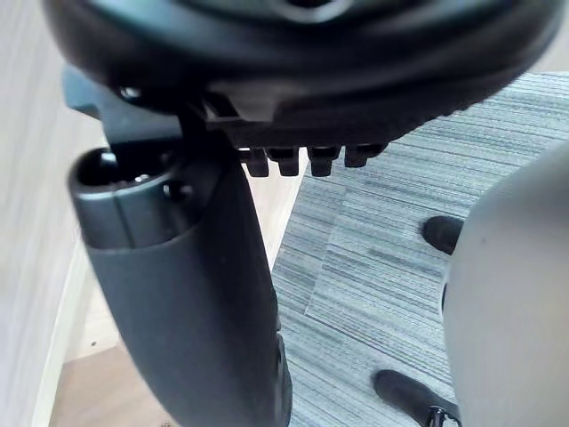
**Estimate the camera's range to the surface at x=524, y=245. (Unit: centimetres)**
15.5 centimetres.

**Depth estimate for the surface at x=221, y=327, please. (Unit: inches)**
2.5 inches.

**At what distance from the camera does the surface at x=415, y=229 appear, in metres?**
0.556 metres.

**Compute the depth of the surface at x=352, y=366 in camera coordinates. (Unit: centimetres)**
58.0 centimetres.

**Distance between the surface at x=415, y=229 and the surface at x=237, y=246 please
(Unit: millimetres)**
563 millimetres.

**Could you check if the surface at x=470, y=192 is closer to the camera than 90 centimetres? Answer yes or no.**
Yes.

